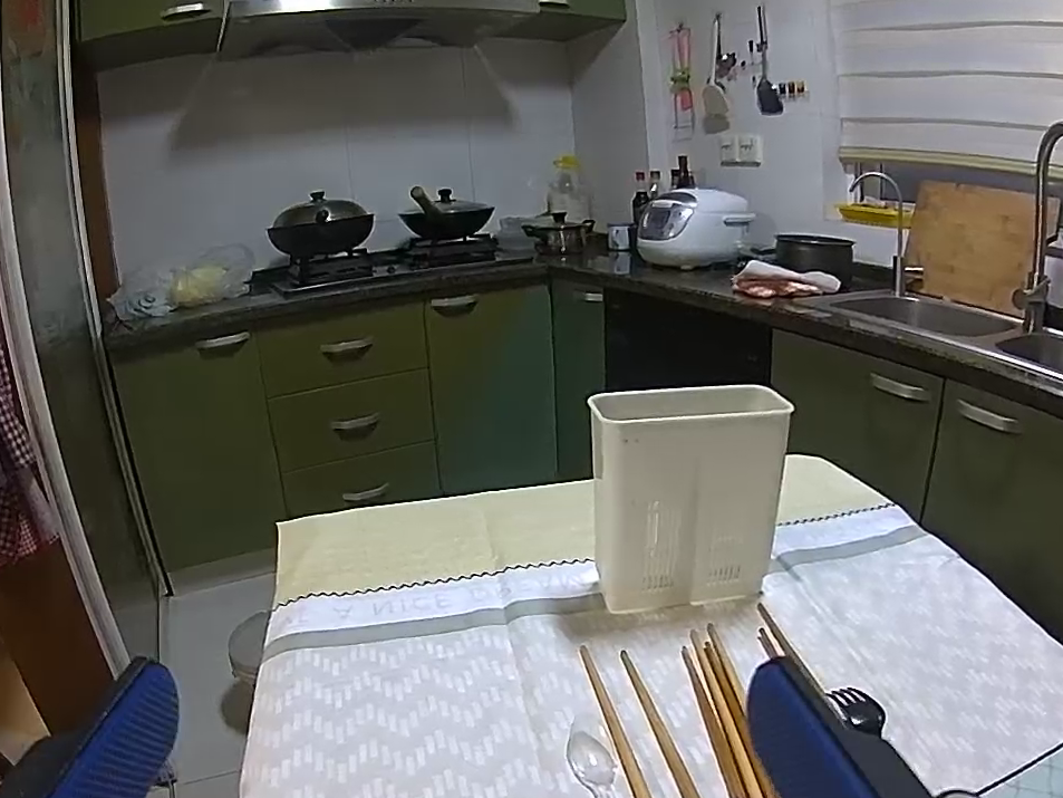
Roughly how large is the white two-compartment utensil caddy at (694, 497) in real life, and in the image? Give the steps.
Real size ≈ 16.6 cm
Endpoints: (690, 388), (699, 602)
Size in the image = √((699 − 690)² + (602 − 388)²) = 214 px
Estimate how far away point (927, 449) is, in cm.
93.9
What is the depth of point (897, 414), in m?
0.986
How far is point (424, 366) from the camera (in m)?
1.954
